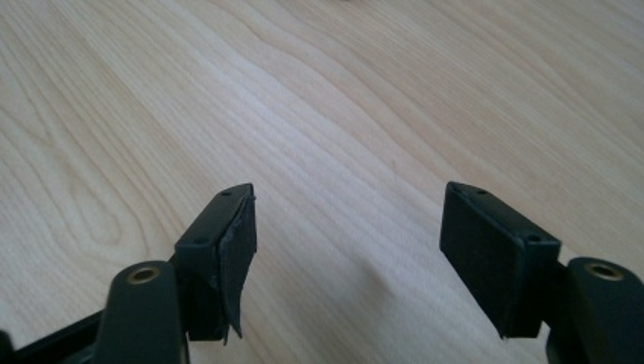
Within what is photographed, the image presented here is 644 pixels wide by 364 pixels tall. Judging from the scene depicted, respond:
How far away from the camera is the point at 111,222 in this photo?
127 millimetres

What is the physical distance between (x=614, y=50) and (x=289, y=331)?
270mm

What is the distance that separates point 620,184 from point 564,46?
99 mm

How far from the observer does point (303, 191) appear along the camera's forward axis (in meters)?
0.144

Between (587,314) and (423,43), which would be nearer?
(587,314)

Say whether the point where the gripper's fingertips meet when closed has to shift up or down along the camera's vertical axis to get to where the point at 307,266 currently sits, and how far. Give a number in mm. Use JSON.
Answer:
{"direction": "down", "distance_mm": 27}

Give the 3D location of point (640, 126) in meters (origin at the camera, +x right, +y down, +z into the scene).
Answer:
(0.187, -0.032, 0.192)

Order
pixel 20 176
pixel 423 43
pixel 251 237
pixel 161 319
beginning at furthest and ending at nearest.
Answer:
pixel 423 43 > pixel 20 176 > pixel 251 237 > pixel 161 319

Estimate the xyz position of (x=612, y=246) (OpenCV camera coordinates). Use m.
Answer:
(0.139, 0.031, 0.157)

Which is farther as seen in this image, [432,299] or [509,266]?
[432,299]

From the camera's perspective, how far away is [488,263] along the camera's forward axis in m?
0.077

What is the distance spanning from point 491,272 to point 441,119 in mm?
113

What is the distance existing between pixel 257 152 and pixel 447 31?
0.473 ft

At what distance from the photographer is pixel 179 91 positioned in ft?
0.513

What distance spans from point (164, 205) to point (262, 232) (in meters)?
0.041

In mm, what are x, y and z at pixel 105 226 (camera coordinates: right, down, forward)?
(-83, 17, 126)

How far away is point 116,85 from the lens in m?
0.152

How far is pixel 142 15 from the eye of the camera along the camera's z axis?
0.172 meters

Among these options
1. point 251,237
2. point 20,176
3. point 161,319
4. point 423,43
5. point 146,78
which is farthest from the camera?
point 423,43

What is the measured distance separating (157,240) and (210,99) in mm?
70

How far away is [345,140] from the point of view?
15.8 centimetres

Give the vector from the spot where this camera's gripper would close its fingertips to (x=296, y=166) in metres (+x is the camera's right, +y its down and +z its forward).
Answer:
(-0.020, -0.014, 0.036)

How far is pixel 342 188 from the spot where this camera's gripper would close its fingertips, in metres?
0.035

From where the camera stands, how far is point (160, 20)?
173 millimetres

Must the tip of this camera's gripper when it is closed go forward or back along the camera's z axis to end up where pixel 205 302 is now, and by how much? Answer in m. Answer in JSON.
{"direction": "back", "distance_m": 0.044}

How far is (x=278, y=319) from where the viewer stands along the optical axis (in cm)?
12.1

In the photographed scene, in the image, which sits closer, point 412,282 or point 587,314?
point 587,314
